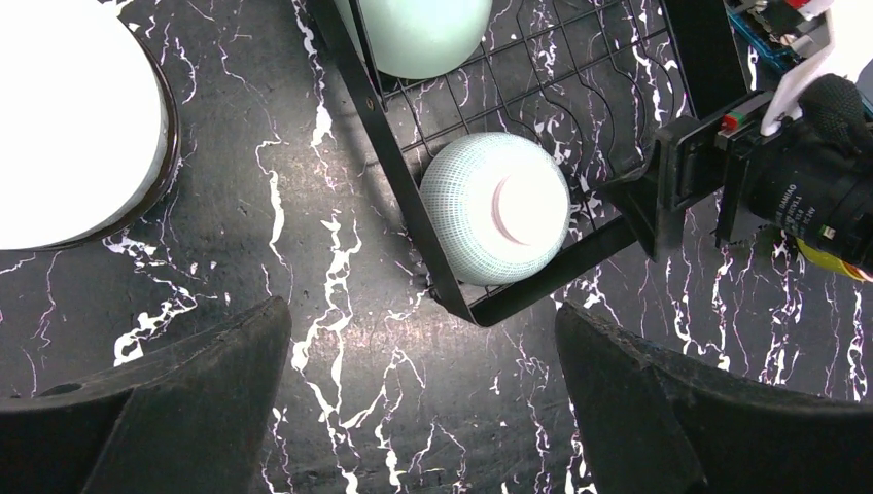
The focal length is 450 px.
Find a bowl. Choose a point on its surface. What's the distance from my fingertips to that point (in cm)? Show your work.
Where the fingertips would meet: pixel (421, 304), depth: about 14.9 cm
Bowl: pixel (495, 195), depth: about 26.7 cm
Forward = object depth - fingertip depth = 26.7 - 14.9 = 11.8 cm
Right of the fingertips: about 4.3 cm
Down from the fingertips: about -5.1 cm
Straight-line distance = sqrt(forward^2 + right^2 + down^2) = sqrt(11.8^2 + 4.3^2 + (-5.1)^2) = 13.6 cm
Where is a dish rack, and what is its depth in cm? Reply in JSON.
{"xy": [573, 79], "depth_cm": 37.3}
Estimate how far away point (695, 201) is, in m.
0.260
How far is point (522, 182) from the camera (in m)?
0.270
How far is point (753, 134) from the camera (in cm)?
22.1
